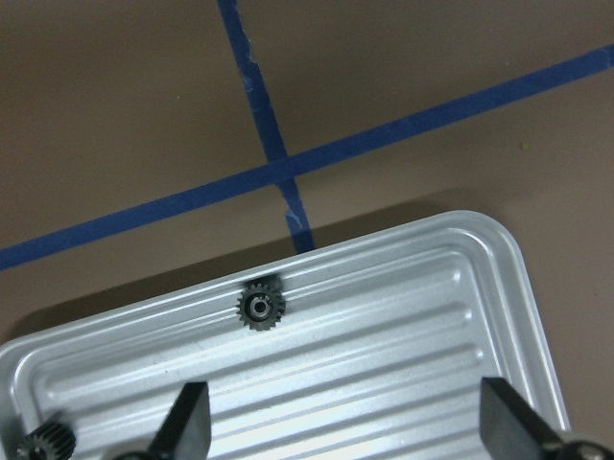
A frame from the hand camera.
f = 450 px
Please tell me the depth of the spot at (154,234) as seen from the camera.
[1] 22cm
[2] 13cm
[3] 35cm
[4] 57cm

[1]

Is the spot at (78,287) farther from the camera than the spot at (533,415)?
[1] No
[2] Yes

[2]

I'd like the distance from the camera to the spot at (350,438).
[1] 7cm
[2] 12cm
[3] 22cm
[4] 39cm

[3]

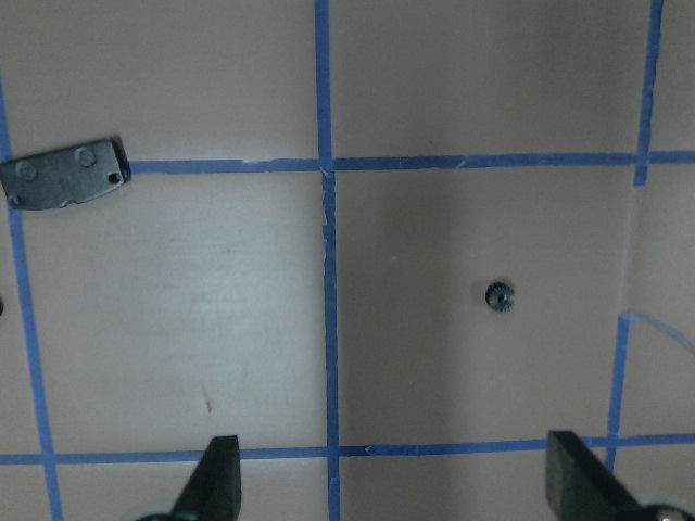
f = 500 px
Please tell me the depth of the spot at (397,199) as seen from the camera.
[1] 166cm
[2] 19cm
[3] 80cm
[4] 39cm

[4]

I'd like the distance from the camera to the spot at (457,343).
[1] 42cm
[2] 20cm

[1]

